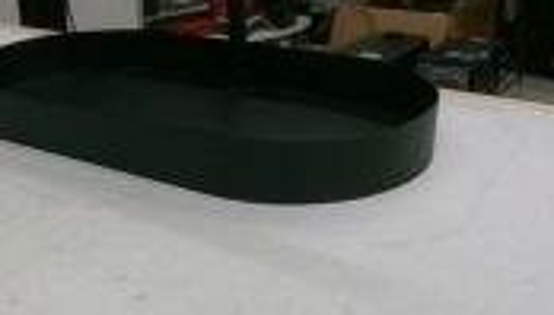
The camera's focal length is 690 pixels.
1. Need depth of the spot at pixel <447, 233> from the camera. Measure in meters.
~0.285 meters
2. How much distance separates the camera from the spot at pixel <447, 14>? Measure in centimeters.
~247.6 centimeters
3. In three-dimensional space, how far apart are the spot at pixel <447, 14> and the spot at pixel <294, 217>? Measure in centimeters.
~231.8 centimeters
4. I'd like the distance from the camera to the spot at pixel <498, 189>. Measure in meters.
~0.326 meters
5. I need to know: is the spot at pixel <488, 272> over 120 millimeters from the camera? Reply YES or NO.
YES
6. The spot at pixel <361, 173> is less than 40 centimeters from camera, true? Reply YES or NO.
YES
